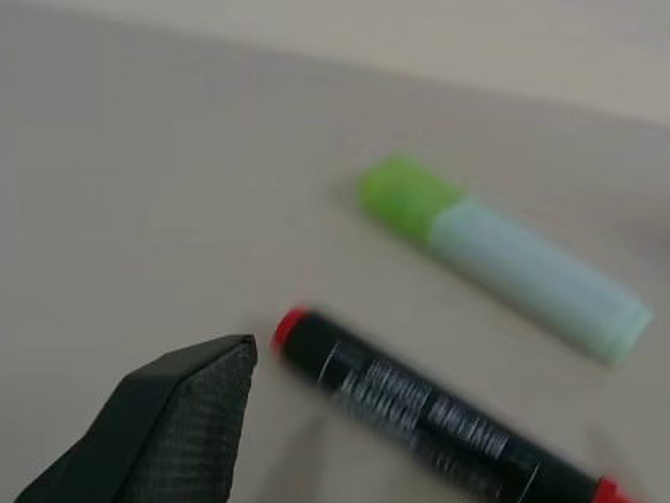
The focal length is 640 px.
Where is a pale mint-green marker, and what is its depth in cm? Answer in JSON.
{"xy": [469, 236], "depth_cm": 17.6}
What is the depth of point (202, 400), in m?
0.079
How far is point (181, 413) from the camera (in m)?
0.073
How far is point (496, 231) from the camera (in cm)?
17.8
